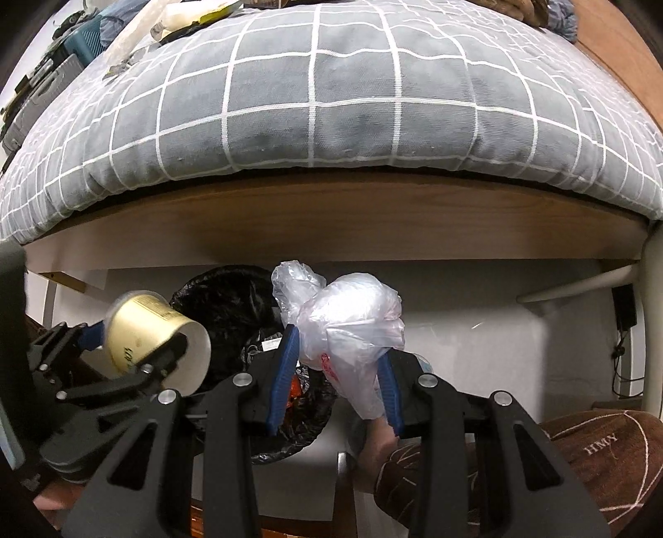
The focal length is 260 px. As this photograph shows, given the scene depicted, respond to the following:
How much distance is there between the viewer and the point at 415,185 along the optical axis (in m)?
0.18

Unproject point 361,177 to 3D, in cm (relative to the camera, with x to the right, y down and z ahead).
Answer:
(1.8, -6.9, 18.2)

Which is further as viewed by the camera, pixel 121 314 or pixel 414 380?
pixel 121 314

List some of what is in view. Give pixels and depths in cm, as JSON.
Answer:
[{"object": "plastic bag", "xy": [348, 323], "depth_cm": 10.5}, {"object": "grey checked bed", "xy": [332, 104], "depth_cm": 11.6}]

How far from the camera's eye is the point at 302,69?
0.355 ft

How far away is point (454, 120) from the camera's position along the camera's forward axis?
0.381ft

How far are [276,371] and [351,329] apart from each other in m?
0.04

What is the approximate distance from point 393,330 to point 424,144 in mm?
104

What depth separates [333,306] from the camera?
109 millimetres

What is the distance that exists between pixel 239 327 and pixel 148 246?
250 mm

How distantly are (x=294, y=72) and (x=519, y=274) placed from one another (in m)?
0.72

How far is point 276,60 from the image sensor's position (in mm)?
106

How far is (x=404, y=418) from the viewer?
0.06 metres

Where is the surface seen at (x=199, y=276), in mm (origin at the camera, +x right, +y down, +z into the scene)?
(-202, 9, 337)

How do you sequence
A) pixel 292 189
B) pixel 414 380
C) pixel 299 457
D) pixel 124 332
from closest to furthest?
pixel 414 380
pixel 124 332
pixel 292 189
pixel 299 457

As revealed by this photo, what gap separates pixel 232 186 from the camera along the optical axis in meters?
0.19

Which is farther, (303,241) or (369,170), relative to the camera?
(303,241)

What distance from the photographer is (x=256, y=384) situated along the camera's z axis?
7.3 centimetres
